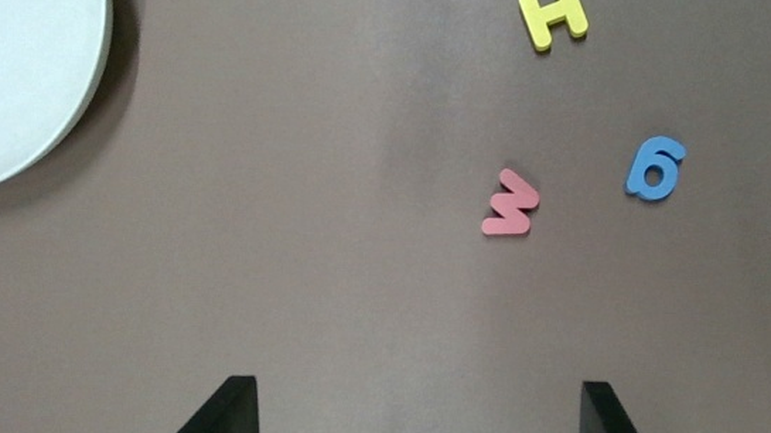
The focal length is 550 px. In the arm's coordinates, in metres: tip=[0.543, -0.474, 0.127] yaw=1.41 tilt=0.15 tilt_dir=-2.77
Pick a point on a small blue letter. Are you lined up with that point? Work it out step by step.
Small blue letter: at (662, 153)
Going straight down, the gripper lands at: (455, 326)
Offset right in the picture ≈ 0.112 m
Offset up in the picture ≈ 0.090 m
Picture right, in the arm's axes = (cos(yaw), sin(yaw)) = (cos(1.41), sin(1.41)) = (0.160, 0.987)
Picture up, in the arm's axes = (-sin(yaw), cos(yaw)) = (-0.987, 0.160)
Move = offset right * picture right + offset up * picture up = 0.112 * (0.160, 0.987) + 0.090 * (-0.987, 0.160) = (-0.071, 0.125) m
New position = tip + move = (0.543, -0.474) + (-0.071, 0.125) = (0.472, -0.349) m
Distance to move = sqrt((-0.071)^2 + 0.125^2) = 0.144 m
Lined up (within 0.02 m)? 0.144 >= 0.02, so no
